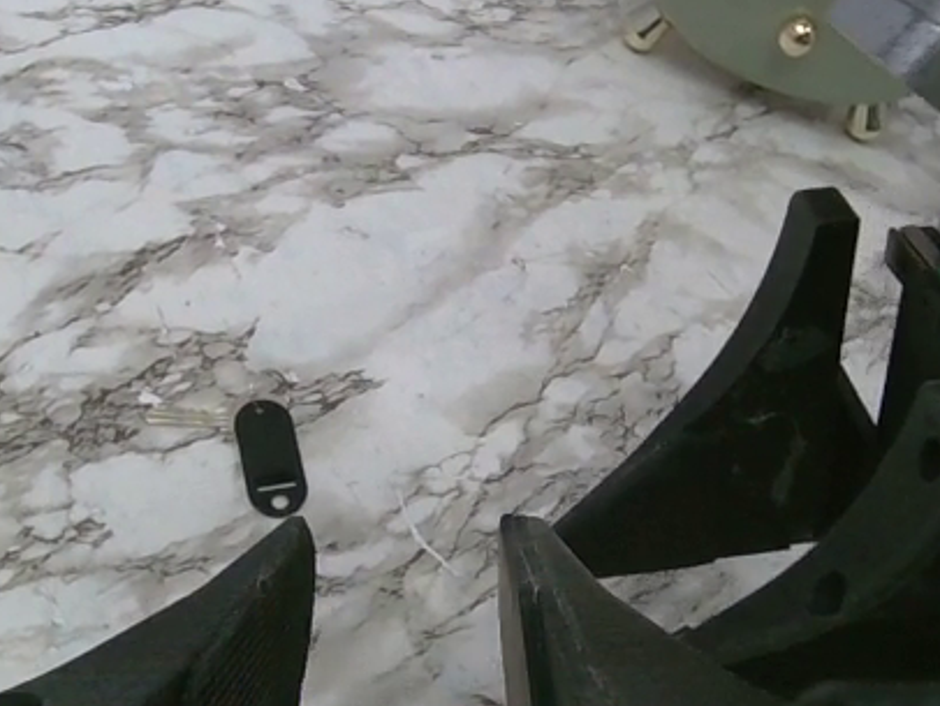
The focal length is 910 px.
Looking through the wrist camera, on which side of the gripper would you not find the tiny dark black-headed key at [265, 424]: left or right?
right
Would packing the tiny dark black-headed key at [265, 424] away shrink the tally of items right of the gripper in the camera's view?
no
